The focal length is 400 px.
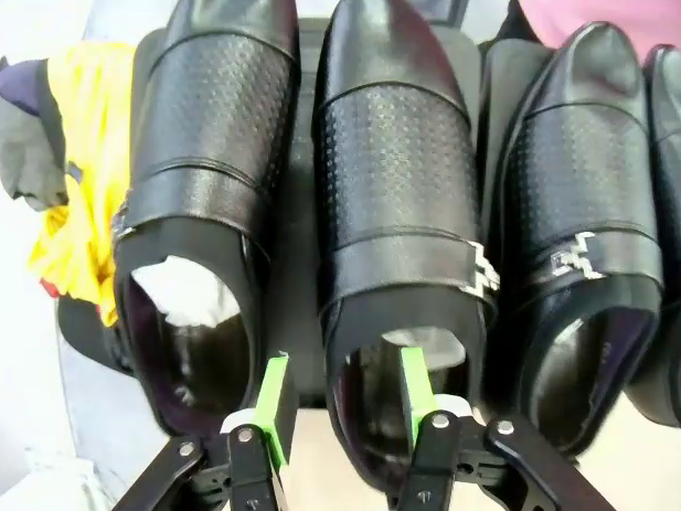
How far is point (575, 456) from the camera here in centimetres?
17.8

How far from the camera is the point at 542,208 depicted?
19.0cm

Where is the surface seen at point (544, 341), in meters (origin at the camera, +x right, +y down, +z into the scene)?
(0.100, 0.042, 0.177)

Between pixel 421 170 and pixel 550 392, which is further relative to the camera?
pixel 550 392

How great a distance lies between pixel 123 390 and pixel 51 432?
0.481 meters

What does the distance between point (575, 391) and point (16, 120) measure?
2.602 feet

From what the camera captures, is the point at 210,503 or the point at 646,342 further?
the point at 646,342

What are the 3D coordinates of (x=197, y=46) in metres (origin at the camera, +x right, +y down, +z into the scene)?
(-0.070, -0.103, 0.170)

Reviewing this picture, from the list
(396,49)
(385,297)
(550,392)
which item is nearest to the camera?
(385,297)

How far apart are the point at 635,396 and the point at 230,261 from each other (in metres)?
0.300

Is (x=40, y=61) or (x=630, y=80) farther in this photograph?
(x=40, y=61)

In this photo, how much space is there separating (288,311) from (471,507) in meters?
0.287

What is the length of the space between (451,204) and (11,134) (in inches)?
27.77

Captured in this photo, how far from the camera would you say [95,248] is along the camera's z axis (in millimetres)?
630

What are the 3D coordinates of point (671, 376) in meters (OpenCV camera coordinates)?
(0.216, 0.077, 0.188)

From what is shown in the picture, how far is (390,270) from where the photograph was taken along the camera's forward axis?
151 mm

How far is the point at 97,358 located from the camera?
0.776 meters

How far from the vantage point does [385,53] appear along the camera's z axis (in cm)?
17.1

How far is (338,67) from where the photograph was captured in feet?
0.592

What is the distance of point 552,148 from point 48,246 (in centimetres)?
85.0

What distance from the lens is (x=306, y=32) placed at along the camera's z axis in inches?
8.11

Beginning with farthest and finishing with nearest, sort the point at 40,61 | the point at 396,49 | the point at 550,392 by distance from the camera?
the point at 40,61 → the point at 550,392 → the point at 396,49

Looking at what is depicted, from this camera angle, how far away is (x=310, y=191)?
232 millimetres
